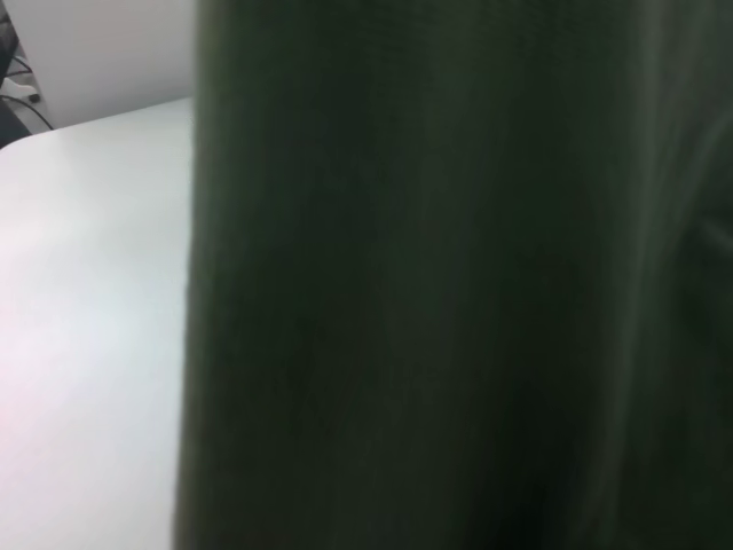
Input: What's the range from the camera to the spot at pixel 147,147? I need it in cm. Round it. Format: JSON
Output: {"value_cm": 56}
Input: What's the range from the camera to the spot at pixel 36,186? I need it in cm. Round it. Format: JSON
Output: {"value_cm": 52}
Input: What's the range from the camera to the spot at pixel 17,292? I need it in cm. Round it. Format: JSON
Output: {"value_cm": 39}
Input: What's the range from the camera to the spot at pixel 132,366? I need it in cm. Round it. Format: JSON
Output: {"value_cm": 31}
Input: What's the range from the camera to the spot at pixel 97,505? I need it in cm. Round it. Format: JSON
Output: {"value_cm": 25}
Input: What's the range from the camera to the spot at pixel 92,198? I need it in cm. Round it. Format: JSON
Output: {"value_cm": 48}
